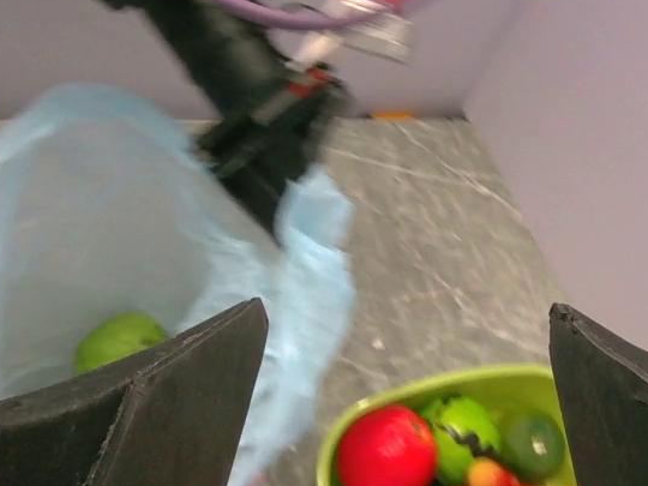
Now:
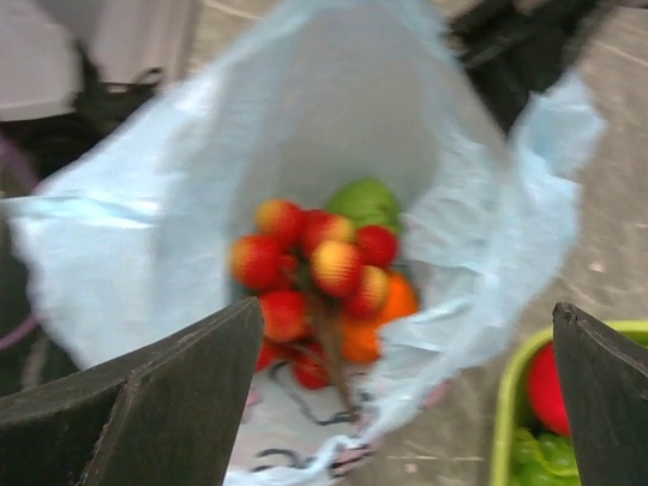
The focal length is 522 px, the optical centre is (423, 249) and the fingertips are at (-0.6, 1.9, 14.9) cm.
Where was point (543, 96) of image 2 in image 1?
[297, 184]
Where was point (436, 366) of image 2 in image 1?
[250, 464]
